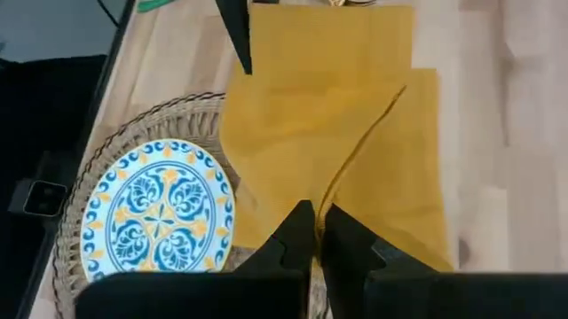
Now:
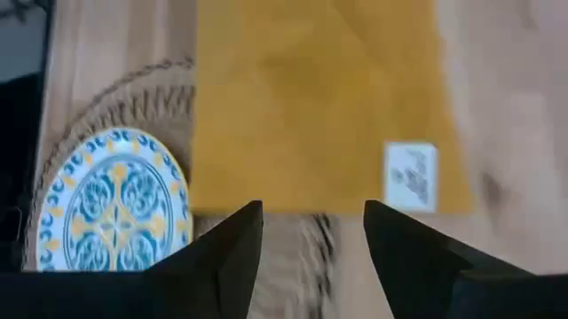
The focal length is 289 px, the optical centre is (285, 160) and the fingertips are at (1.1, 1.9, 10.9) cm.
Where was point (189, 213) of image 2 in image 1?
[231, 223]
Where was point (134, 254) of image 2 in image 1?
[173, 247]
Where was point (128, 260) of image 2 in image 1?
[166, 250]
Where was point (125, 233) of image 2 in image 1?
[167, 228]
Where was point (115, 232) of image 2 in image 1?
[158, 226]
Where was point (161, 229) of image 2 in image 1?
[202, 232]
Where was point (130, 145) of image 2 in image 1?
[185, 156]
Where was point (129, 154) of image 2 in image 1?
[183, 163]
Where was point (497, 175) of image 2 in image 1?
[469, 240]
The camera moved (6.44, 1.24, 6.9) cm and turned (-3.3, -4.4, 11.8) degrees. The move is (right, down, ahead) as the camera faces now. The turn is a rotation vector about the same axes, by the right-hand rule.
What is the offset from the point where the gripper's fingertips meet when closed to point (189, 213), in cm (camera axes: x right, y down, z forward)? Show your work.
Same point in image 1: (231, 223)
Lens distortion: small
Without the rotation = (231, 223) rotated by (3.3, 4.4, -11.8) degrees = (266, 213)
Shift in x = 266 - 189 = 77 px
Pixels from centre = 266 - 285 = -19 px
Depth = (focal length * move right - pixels from centre * move ahead) / shift = (289 * 6.44 - (-19) * 6.9) / 77 = (1861.16 - (-131.1)) / 77 = 1992.26 / 77 = 25.9 cm
Right of the camera = (x - centre x) * depth / focal length = (189 - 285) * 25.9 / 289 = -8.6 cm
Down from the camera = (y - centre y) * depth / focal length = (213 - 160) * 25.9 / 289 = 4.7 cm
From the fingertips = (right, down, depth) - fingertips = (-8.6, 4.7, 25.9) - (1.1, 1.9, 10.9) = (-9.7, 2.8, 15.0) cm
Would closing now pinch that exact spot? no
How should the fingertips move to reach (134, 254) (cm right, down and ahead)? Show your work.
Same point in image 1: (173, 247)
Lens distortion: small
Without the rotation = (173, 247) rotated by (3.3, 4.4, -11.8) degrees = (217, 245)
Shift in x = 217 - 134 = 83 px
Pixels from centre = 217 - 285 = -68 px
Depth = (focal length * move right - pixels from centre * move ahead) / shift = (289 * 6.44 - (-68) * 6.9) / 83 = (1861.16 - (-469.2)) / 83 = 2330.36 / 83 = 28.1 cm
Right of the camera ≈ -14.9 cm
Down from the camera ≈ 9.3 cm
From the fingertips = (right, down, depth) - fingertips = (-14.9, 9.3, 28.1) - (1.1, 1.9, 10.9) = (-16.0, 7.4, 17.2) cm
Would closing now pinch that exact spot? no
